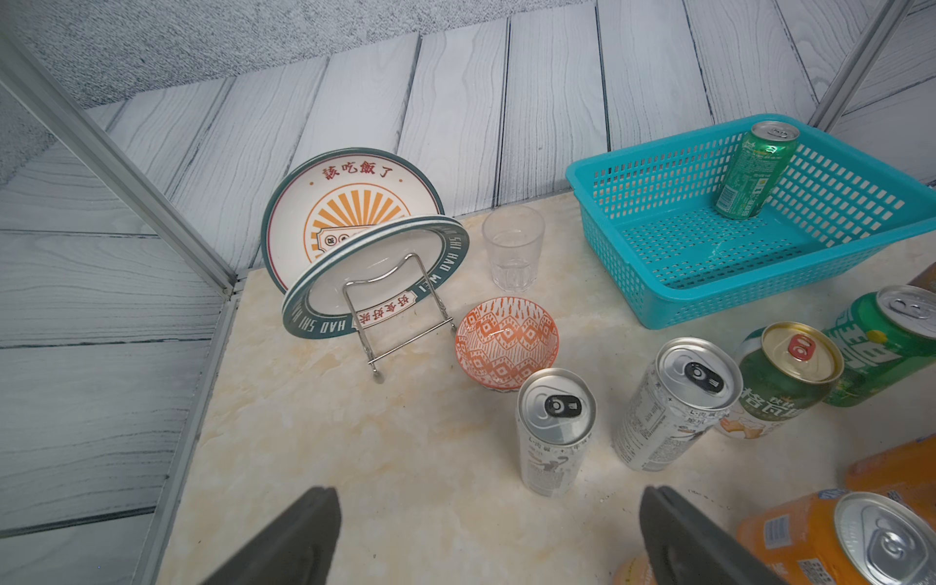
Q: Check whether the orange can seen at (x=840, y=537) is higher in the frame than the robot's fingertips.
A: No.
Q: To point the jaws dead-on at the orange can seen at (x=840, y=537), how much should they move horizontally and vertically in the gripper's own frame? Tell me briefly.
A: Just 21.0 centimeters right and 10.8 centimeters down.
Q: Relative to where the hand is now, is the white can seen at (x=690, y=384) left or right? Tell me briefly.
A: Easy: right.
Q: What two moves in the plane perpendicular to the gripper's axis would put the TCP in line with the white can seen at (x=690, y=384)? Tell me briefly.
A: The gripper should go 14.3 centimeters right and 5.5 centimeters down.
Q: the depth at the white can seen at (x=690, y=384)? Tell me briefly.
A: 22.2 centimeters.
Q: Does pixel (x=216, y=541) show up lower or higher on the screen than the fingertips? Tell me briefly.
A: In the picture, pixel (x=216, y=541) appears lower than the fingertips.
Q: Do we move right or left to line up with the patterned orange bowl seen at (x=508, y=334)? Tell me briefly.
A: For the patterned orange bowl, it's right.
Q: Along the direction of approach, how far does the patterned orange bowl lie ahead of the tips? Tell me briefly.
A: 28.9 centimeters.
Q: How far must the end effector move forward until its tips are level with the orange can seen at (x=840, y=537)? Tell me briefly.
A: 5.1 centimeters in the pointing direction.
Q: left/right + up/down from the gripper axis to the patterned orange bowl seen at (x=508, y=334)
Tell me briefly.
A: Move 3.7 centimeters right and 12.2 centimeters down.
